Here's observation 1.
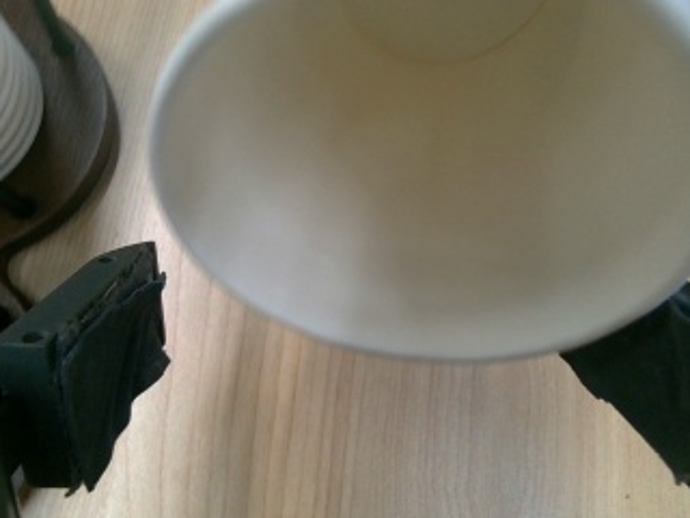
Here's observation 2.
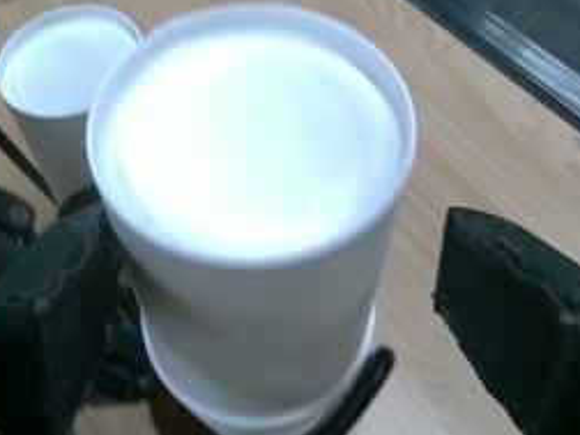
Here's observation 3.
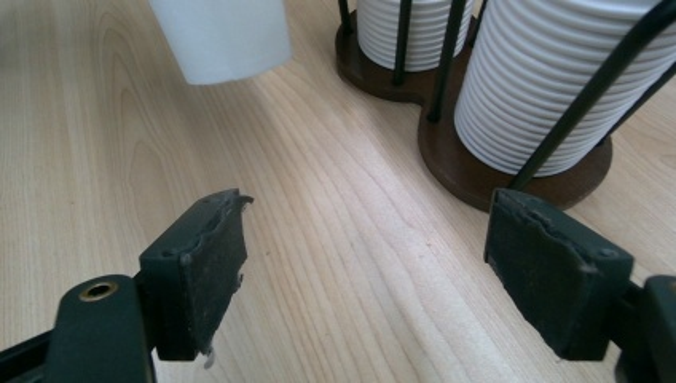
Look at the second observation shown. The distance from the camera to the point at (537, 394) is 7.7 cm.
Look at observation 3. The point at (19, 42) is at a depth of 31.1 cm.
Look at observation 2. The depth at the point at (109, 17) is 18.4 cm.
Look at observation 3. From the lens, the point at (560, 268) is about 7.0 cm away.
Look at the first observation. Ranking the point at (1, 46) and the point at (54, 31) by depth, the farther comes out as the point at (54, 31).
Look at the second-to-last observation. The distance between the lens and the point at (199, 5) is 39.8 cm.
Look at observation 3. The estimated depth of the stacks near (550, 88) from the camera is 13.7 cm.
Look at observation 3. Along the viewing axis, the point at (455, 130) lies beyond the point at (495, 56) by 5.7 cm.
